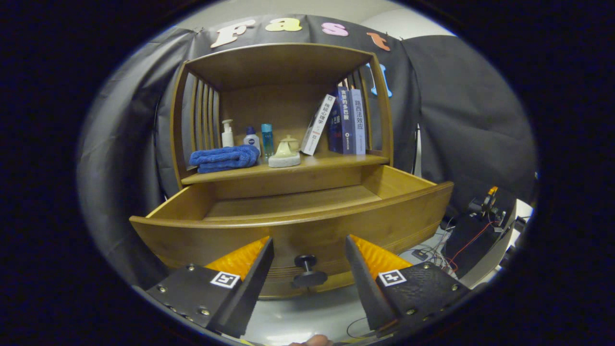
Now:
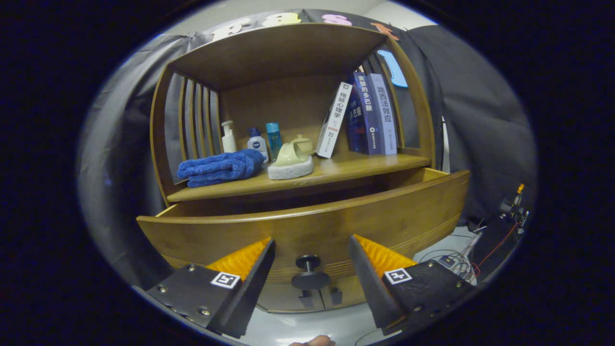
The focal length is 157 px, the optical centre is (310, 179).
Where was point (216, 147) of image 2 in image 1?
[215, 141]
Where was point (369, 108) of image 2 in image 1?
[346, 118]
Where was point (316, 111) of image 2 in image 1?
[304, 116]
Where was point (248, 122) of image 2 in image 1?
[245, 121]
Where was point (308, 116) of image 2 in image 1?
[297, 119]
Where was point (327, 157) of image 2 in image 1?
[310, 155]
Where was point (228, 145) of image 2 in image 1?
[227, 140]
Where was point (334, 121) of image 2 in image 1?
[318, 126]
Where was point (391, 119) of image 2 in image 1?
[363, 127]
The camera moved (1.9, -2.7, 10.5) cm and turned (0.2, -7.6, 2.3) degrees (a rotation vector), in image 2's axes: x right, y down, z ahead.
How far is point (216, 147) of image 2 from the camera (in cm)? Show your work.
In image 1: (215, 141)
Lens distortion: too large to triangulate
Depth by eye ~ 45.0 cm
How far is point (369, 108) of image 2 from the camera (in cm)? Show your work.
In image 1: (346, 118)
Lens distortion: too large to triangulate
Depth by eye ~ 33.6 cm
